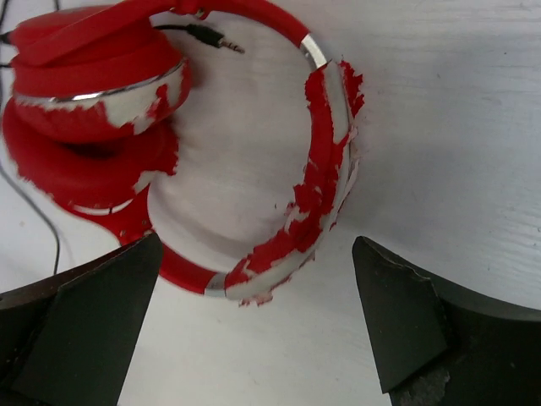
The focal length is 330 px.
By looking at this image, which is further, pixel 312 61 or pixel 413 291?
pixel 312 61

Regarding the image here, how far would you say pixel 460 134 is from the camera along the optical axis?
0.14 metres

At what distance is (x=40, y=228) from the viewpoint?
34.3cm

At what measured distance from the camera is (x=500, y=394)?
0.06 metres

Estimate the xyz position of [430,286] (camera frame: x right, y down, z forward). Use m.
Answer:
(0.044, 0.021, 0.090)

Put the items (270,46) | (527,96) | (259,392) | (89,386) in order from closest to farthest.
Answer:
(89,386)
(527,96)
(270,46)
(259,392)

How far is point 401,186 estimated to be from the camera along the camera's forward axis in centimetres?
15.9

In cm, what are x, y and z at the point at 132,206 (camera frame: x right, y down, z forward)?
(-9.0, -0.1, 21.5)

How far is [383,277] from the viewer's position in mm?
115

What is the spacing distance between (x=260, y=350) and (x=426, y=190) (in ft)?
0.55

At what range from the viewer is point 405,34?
5.42 inches

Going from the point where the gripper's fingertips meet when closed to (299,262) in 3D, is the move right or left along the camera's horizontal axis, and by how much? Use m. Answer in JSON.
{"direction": "right", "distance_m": 0.021}

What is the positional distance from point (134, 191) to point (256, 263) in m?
0.08

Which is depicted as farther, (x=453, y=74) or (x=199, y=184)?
(x=199, y=184)

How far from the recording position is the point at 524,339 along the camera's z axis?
0.05 m

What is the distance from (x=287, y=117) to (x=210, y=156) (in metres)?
0.06

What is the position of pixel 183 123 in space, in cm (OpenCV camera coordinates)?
(-5.5, -5.3, 20.8)

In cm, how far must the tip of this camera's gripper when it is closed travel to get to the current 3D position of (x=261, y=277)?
3.2

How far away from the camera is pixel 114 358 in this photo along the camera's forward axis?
4.23 inches

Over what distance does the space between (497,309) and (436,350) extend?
0.054 ft

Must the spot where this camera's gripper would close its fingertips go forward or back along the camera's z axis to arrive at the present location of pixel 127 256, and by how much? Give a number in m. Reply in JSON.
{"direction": "back", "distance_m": 0.034}

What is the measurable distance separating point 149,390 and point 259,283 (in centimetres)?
26.0

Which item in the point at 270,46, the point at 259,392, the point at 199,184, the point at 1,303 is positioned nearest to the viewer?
the point at 1,303

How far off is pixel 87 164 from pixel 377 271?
0.15 m

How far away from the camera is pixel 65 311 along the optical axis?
0.08m

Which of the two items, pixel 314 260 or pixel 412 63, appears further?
pixel 314 260

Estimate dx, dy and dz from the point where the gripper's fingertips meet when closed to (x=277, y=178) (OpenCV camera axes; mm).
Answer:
(10, -34, 40)
